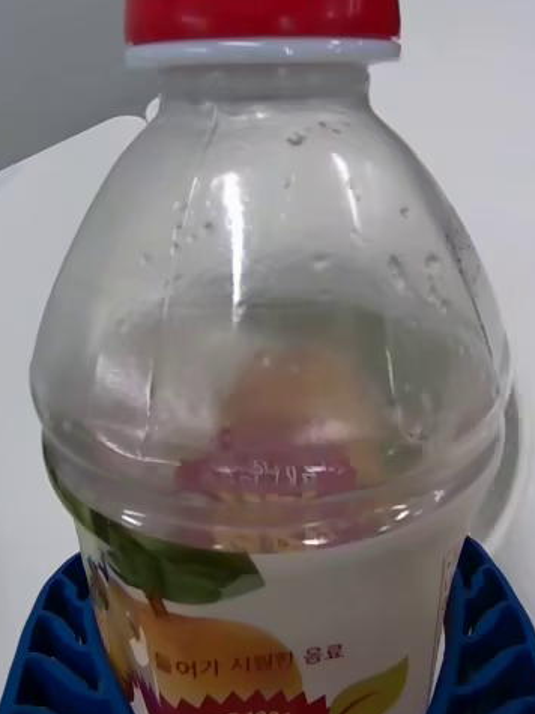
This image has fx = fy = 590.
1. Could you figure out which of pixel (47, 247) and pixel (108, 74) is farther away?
pixel (108, 74)
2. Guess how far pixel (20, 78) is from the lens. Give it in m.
1.32 m
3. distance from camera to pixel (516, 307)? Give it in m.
0.56 m
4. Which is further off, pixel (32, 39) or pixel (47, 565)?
pixel (32, 39)
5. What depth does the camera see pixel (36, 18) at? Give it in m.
1.24 m
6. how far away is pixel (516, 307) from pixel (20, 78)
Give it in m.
1.24 m
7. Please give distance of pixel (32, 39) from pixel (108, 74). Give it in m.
0.20 m
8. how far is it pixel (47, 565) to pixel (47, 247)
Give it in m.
0.36 m
